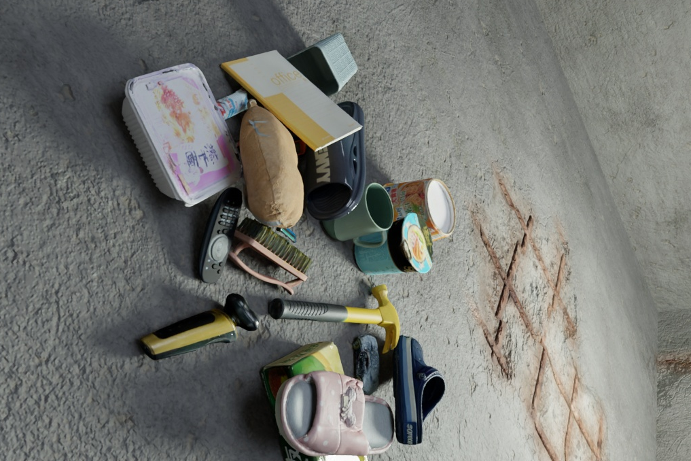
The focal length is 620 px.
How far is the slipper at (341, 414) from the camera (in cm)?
89.6
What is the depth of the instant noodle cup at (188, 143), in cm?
83.4
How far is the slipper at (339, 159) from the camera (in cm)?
106.6
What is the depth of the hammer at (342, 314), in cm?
104.6
